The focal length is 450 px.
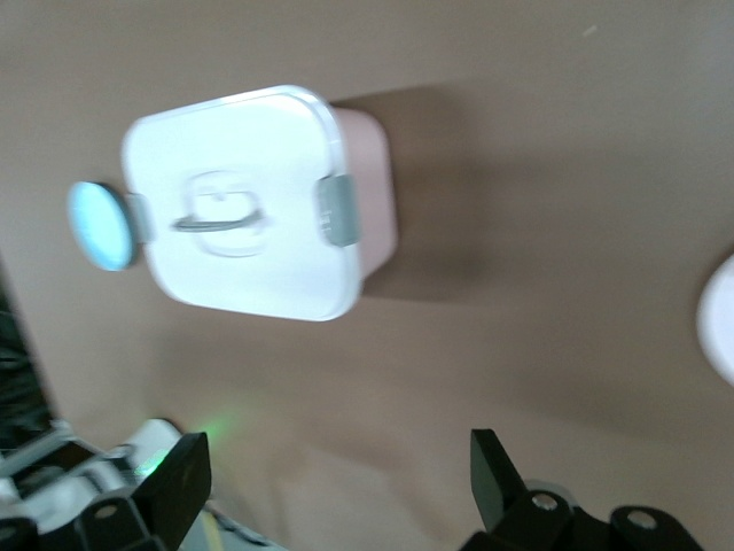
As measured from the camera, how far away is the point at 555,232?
18.39 inches

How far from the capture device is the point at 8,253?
1.23 meters

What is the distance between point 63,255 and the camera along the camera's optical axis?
106.1 centimetres

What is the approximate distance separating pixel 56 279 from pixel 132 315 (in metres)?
0.32

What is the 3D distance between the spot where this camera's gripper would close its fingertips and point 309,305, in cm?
31.4

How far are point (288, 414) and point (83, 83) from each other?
2.338 ft

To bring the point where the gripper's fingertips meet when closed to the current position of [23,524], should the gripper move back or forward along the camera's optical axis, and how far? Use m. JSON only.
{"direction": "back", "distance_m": 0.064}

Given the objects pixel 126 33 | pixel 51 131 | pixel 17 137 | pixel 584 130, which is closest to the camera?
pixel 584 130

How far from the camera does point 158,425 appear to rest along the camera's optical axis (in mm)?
1018

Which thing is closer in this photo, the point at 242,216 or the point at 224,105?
the point at 224,105

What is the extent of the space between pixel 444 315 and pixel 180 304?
554 millimetres

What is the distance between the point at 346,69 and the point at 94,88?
21.49 inches

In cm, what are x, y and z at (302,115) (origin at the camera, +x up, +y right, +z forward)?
(14.7, -6.1, 40.1)

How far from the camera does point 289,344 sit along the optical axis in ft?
2.42

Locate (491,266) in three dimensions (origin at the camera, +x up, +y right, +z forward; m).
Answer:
(0.012, 0.141, 0.516)

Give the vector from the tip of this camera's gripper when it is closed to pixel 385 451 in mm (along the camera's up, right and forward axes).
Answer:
(-216, 37, 538)

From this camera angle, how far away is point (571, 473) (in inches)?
21.55

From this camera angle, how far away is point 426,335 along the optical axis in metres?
0.59

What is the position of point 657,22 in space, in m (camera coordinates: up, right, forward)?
(0.215, 0.243, 0.371)

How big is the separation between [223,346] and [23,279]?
2.652 feet

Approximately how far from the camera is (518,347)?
53.0 cm

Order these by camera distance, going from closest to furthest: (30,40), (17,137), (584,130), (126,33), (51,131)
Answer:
(584,130) < (126,33) < (30,40) < (51,131) < (17,137)

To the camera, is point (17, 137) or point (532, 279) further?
point (17, 137)

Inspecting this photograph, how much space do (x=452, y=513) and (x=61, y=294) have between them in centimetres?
108.0

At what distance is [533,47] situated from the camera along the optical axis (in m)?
0.42

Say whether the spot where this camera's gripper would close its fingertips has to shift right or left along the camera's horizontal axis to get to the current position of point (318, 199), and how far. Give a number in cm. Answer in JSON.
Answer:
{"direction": "left", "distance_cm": 3.8}

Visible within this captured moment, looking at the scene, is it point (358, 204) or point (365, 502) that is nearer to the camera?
point (358, 204)
